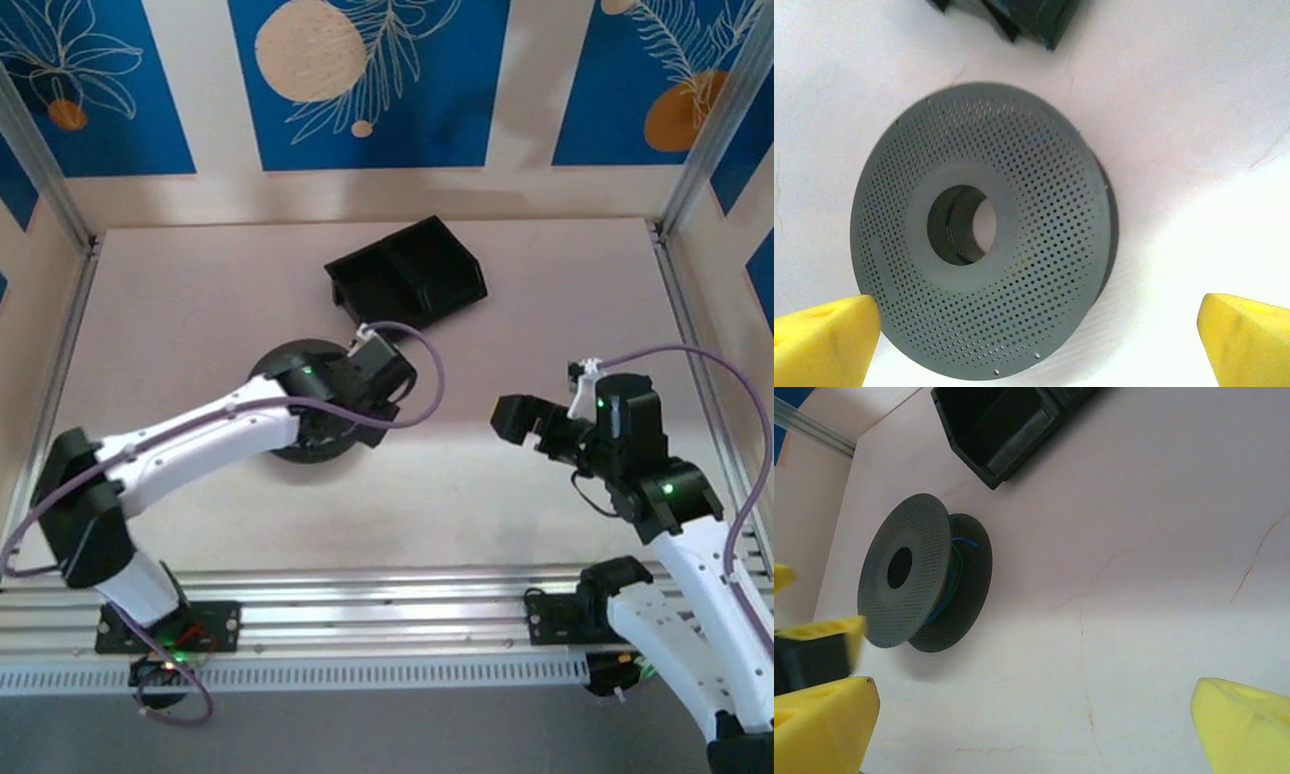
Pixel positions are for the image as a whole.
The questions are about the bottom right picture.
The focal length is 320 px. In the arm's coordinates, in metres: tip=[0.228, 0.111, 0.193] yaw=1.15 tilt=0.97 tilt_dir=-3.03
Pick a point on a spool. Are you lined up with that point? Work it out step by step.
Spool: pixel (907, 580)
Where the gripper would land if lowered straight down: (1179, 690)
Offset right in the image ≈ -0.270 m
Offset up in the image ≈ 0.118 m
Image right, in the arm's axes = (cos(yaw), sin(yaw)) = (cos(1.15), sin(1.15)) = (0.408, 0.913)
Image up, in the arm's axes = (-sin(yaw), cos(yaw)) = (-0.913, 0.408)
Move = offset right × image right + offset up × image up = -0.270 × (0.408, 0.913) + 0.118 × (-0.913, 0.408) = (-0.218, -0.198) m
Goal = tip + move = (0.228, 0.111) + (-0.218, -0.198) = (0.010, -0.087) m
Distance to move = √((-0.218)² + (-0.198)²) = 0.294 m
Lined up (within 0.02 m)? 0.294 ≥ 0.02, so no
